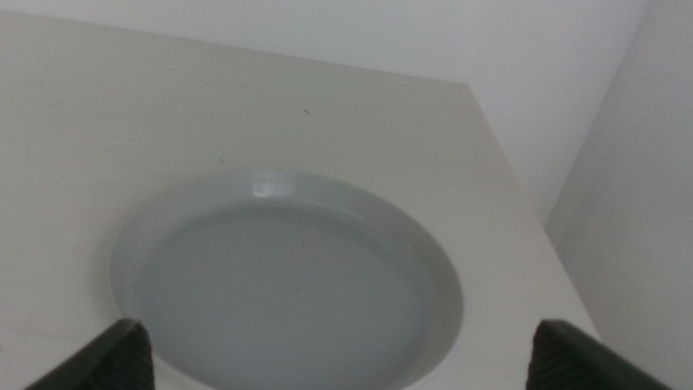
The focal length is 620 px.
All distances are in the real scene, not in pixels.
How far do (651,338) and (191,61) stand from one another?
0.48 m

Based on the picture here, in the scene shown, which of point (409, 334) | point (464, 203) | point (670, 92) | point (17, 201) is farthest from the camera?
point (670, 92)

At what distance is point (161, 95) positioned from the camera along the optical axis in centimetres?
49.7

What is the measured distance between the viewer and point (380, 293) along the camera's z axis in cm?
35.1

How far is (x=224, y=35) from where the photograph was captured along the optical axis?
0.61 metres

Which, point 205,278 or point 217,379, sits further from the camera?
point 205,278

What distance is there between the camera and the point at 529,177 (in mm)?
731

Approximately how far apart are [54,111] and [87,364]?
0.41 metres

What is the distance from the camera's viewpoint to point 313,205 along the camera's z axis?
40.5cm

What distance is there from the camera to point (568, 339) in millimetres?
108

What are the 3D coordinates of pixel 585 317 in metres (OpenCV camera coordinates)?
(0.137, 0.071, 0.368)

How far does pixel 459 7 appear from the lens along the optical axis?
0.61m

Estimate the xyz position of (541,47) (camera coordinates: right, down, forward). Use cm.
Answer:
(19.5, -14.8, 63.8)

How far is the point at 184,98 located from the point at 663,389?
18.03 inches

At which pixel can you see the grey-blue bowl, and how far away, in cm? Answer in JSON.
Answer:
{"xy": [287, 289], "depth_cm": 33.8}

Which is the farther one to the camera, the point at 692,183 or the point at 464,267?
the point at 692,183

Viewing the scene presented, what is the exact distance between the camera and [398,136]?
0.52 metres

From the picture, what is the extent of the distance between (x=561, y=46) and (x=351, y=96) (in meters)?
0.23
